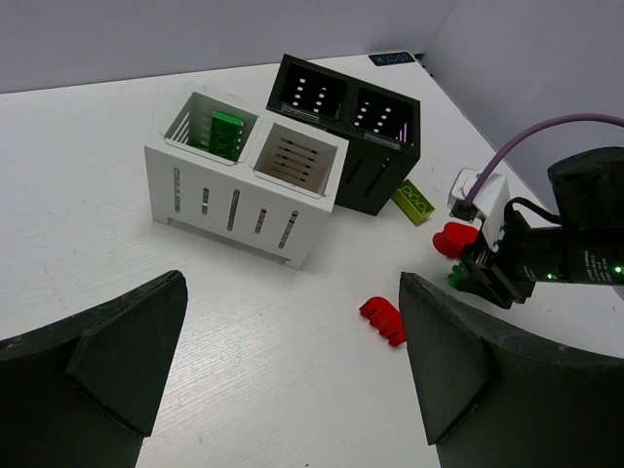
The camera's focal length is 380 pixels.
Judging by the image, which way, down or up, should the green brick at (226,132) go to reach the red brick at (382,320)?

down

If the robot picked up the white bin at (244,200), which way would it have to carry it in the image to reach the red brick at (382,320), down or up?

down

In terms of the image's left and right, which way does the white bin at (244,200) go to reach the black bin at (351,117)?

right

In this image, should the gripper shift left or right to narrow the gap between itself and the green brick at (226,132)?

left

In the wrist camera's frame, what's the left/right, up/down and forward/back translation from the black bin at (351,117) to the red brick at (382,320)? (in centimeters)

right 3.6 cm, down 23.9 cm, back 0.5 cm

